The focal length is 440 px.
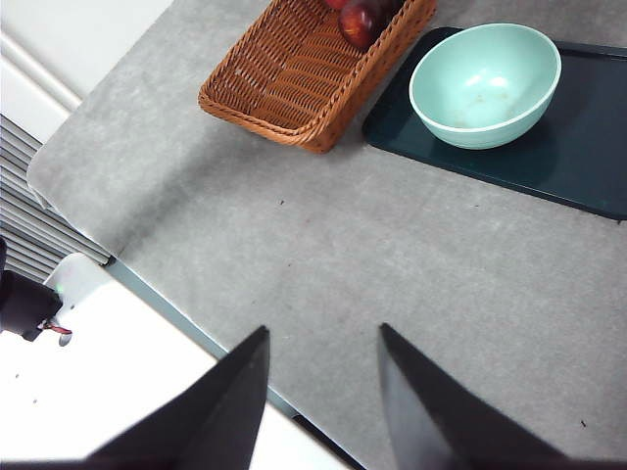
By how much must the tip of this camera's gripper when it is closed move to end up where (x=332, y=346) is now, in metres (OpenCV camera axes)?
(0.008, 0.066, 0.250)

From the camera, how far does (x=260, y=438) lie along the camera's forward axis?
0.36m

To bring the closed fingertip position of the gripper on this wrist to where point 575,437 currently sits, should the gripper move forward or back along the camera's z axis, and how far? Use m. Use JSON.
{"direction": "forward", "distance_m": 0.159}

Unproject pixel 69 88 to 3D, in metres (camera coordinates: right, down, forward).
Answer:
(-0.760, -0.437, 1.336)

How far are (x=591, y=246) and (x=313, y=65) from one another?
37.0 centimetres

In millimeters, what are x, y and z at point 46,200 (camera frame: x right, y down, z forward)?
(-399, -48, 644)

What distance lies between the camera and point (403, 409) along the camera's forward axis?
94 mm

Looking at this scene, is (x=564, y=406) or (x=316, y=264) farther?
(x=316, y=264)

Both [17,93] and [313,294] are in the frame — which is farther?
[17,93]

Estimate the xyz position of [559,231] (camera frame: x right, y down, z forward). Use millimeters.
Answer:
(186, -2, 346)

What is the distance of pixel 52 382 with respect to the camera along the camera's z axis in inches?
18.66

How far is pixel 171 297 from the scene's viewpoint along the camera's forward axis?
466 mm

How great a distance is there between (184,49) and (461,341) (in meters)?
0.61

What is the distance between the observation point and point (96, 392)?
1.461 ft

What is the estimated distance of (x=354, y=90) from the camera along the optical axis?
0.43 m

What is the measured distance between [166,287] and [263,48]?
12.19 inches

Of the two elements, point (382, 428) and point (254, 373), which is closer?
point (254, 373)

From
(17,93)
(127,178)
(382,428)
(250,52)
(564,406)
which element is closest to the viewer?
(564,406)

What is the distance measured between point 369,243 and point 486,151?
13.5cm

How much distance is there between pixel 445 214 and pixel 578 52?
20.3 centimetres

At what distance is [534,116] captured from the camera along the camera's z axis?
1.107 ft

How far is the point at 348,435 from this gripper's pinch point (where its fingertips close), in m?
0.25

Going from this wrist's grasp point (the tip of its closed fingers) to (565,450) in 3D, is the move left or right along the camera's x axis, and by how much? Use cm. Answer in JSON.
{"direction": "right", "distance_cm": 15.4}

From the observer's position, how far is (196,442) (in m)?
0.07

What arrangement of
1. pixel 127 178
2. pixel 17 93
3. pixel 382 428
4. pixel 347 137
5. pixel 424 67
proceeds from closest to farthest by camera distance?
pixel 382 428 < pixel 424 67 < pixel 347 137 < pixel 127 178 < pixel 17 93

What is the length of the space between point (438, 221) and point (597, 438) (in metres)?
0.19

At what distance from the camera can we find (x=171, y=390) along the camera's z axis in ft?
1.36
